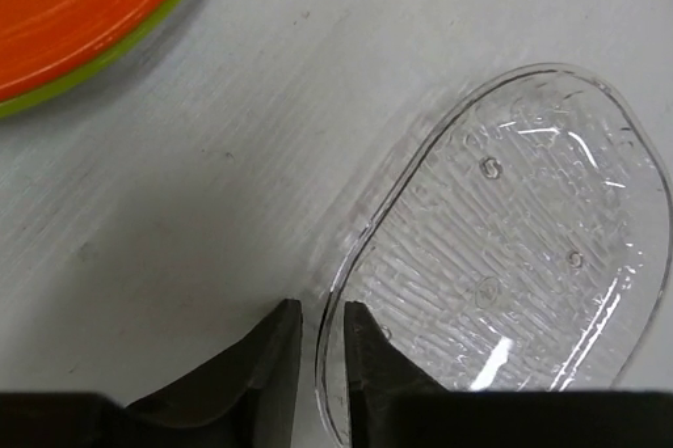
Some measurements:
Could you tell me how far to the left or right the orange plate at pixel (24, 7) is from the fingers? Answer: 4.9 cm to the left
What's the camera's distance to the orange plate at pixel (24, 7)? Answer: roughly 8.7 cm
